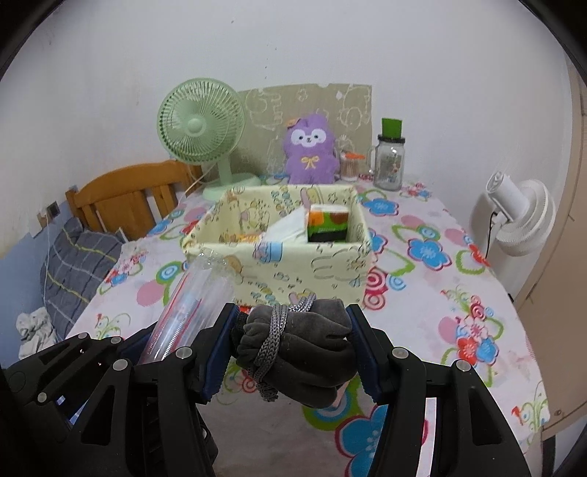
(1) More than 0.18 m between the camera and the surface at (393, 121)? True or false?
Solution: True
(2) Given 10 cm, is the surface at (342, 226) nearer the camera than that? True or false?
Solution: False
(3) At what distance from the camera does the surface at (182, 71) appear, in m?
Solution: 0.489
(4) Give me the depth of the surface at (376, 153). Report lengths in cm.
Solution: 50.5
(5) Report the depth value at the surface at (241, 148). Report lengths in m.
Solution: 0.652
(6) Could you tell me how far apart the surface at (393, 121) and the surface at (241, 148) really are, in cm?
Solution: 45.9
